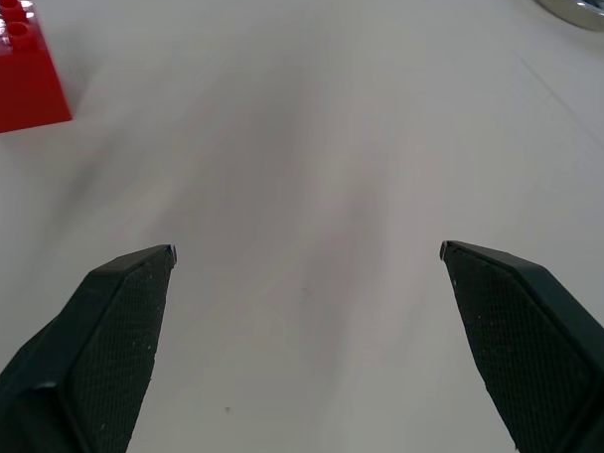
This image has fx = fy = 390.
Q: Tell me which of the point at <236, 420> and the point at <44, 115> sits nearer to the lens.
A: point at <236, 420>
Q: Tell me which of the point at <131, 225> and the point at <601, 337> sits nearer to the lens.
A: point at <601, 337>
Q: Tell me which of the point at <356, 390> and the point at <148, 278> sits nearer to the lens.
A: point at <148, 278>
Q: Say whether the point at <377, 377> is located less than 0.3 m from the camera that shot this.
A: yep
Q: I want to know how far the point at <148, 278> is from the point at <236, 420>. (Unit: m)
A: 0.055
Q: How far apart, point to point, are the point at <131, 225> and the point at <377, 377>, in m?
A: 0.114
